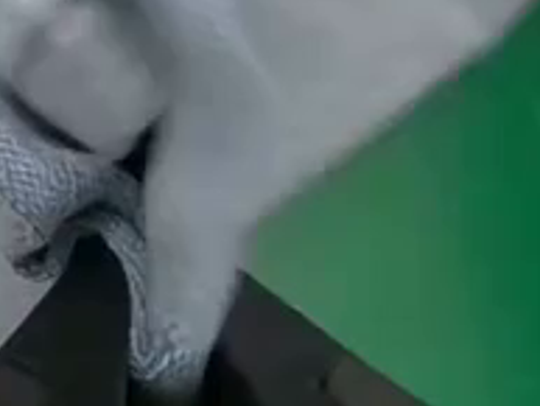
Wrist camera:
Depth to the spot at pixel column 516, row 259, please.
~0.386 m.

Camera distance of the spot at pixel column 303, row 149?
~0.345 m.

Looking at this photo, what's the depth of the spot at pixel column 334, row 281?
~0.354 m.

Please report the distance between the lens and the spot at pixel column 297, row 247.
~0.348 m.

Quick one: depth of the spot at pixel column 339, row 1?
~0.345 m.

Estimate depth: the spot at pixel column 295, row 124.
~0.341 m.

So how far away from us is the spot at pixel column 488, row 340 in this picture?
~0.379 m.

